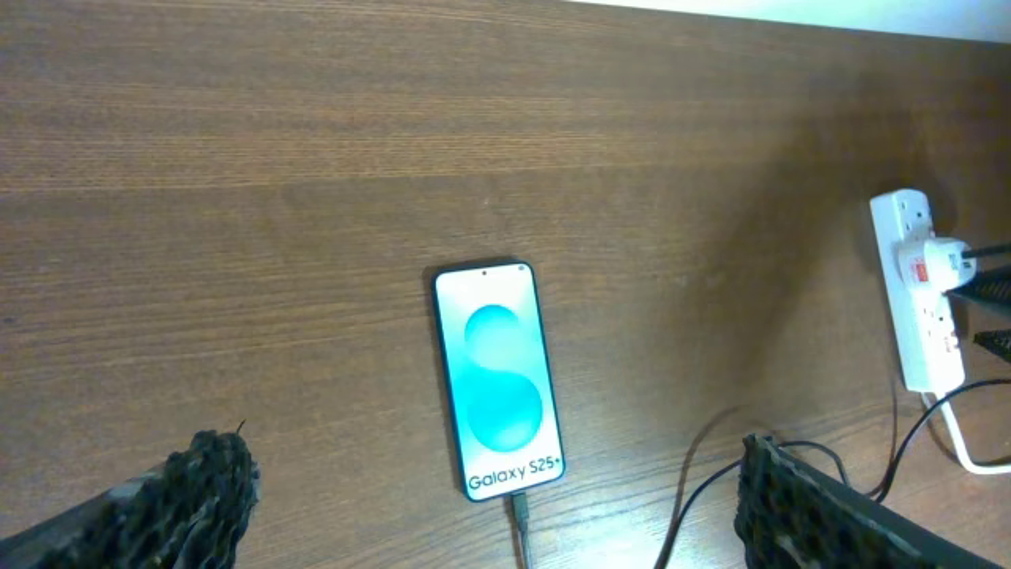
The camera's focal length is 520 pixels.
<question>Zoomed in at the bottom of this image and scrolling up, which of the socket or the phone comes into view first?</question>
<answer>the phone</answer>
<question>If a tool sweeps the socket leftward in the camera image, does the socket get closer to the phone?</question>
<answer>yes</answer>
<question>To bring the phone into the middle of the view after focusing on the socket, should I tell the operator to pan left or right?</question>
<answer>left</answer>
